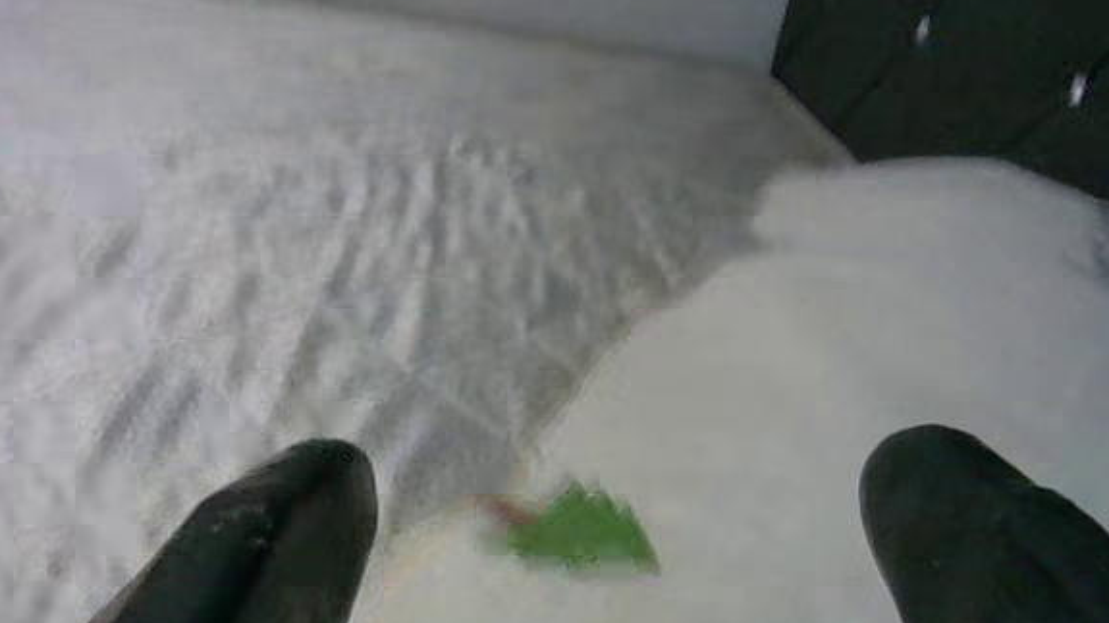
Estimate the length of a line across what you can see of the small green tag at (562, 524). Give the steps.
Real span: about 4.2 cm
Endpoints: (501, 521), (643, 529)
Apparent span = sqrt((643 - 501)^2 + (529 - 521)^2) = 142 px
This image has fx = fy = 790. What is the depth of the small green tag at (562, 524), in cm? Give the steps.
Distance = focal length * real span / apparent span = 790 * 4.2 / 142 = 23.4 cm
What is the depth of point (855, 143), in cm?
96.7
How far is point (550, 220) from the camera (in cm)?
70.3
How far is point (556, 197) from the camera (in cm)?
74.4
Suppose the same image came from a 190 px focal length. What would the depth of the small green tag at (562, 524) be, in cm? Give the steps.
Distance = focal length * real span / apparent span = 190 * 4.2 / 142 = 5.6 cm
